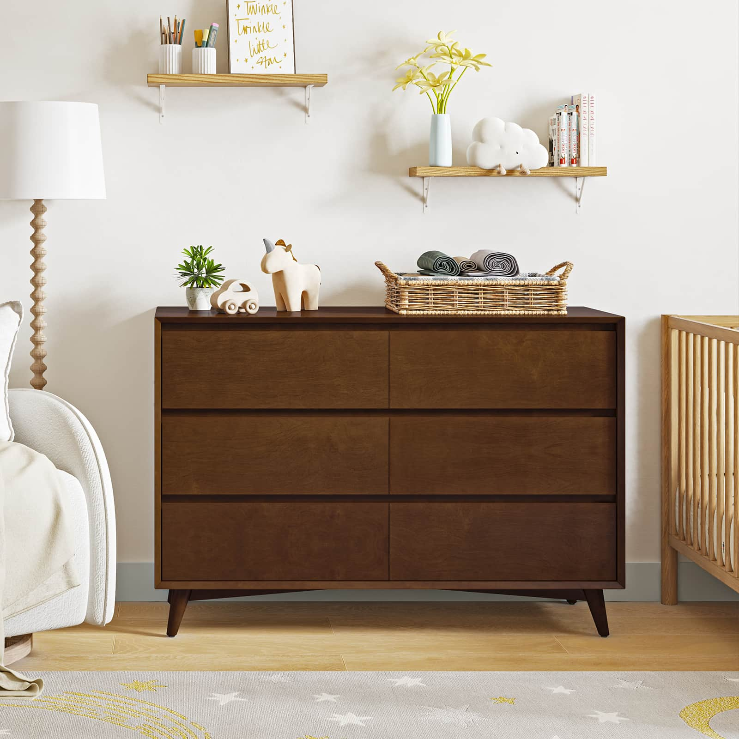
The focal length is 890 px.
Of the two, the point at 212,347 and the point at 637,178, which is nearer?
the point at 212,347

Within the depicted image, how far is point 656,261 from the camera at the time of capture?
2.80 meters

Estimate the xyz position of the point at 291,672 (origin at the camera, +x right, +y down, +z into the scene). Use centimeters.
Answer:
(-19, 75, 221)

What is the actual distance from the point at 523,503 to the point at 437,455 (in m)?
0.27

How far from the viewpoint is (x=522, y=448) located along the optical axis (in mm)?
2404

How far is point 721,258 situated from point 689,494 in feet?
2.47

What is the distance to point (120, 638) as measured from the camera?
245 cm

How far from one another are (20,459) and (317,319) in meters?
0.80

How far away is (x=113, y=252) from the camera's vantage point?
8.89 feet

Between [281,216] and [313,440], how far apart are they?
75cm

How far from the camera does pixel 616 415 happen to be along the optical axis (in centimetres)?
239

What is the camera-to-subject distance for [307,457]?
2.39 meters

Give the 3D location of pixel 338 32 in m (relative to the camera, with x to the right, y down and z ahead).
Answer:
(-0.09, -1.01, 2.69)

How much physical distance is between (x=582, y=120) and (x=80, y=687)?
2.06 metres

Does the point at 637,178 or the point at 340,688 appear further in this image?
the point at 637,178

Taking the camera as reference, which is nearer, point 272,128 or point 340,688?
point 340,688

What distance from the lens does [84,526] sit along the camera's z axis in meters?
2.15

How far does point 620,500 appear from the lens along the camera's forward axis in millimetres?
2412

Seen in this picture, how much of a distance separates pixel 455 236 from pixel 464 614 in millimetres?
1149

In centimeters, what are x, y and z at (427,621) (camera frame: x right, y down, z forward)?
(17, 74, 260)

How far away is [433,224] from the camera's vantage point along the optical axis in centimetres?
276
